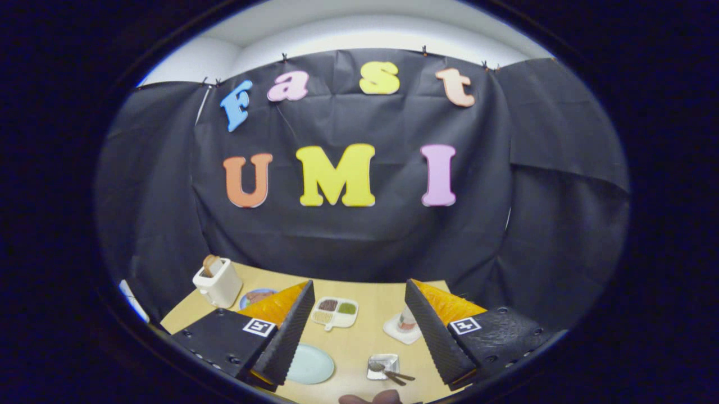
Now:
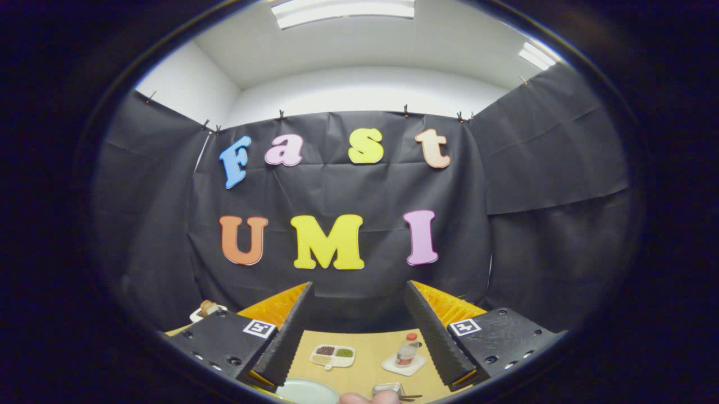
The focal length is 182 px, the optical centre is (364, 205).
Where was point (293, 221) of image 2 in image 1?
[299, 153]
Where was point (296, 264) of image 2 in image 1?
[303, 200]
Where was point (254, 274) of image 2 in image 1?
[259, 216]
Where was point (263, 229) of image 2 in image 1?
[267, 165]
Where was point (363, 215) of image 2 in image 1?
[376, 145]
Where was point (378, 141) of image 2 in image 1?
[394, 74]
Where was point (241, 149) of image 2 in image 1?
[242, 93]
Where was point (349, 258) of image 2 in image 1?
[359, 194]
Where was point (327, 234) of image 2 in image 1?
[335, 166]
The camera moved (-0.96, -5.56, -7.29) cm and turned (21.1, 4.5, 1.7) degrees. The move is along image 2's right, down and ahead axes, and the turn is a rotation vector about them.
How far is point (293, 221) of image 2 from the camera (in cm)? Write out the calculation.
In image 1: (299, 153)
Lens distortion: too large to triangulate
Estimated depth ≈ 82.8 cm
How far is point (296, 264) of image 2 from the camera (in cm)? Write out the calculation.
In image 1: (303, 200)
Lens distortion: too large to triangulate
Estimated depth ≈ 79.0 cm
